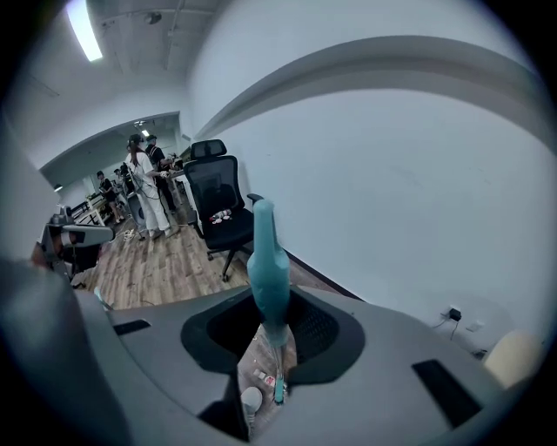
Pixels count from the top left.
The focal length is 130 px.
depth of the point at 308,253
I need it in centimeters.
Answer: 109.3 centimeters
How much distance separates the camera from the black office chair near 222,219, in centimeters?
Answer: 122.6 centimeters
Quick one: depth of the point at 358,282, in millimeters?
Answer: 797 millimeters
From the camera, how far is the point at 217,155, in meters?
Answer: 1.150 meters
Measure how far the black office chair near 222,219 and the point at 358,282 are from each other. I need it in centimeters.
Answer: 128.0 centimeters
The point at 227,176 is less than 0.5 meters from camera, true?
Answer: No
